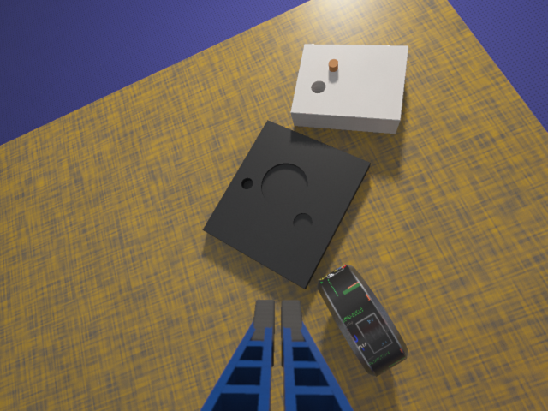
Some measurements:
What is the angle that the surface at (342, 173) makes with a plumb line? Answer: 90 deg
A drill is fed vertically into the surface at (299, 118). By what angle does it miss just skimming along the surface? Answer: 0 deg
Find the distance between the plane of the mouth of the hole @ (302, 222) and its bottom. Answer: 0.3 cm
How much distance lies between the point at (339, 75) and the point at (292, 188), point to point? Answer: 13.4 cm
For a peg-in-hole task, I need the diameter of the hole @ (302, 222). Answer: 2.0 cm
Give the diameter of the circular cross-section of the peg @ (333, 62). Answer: 1.1 cm
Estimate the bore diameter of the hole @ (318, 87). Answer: 1.6 cm
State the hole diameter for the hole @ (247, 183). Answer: 1.3 cm
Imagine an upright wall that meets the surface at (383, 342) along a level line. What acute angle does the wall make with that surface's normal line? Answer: 26 deg
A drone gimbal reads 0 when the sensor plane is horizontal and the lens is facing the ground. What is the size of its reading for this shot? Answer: 19 deg
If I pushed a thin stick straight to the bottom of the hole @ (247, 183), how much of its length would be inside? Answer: 0.9 cm
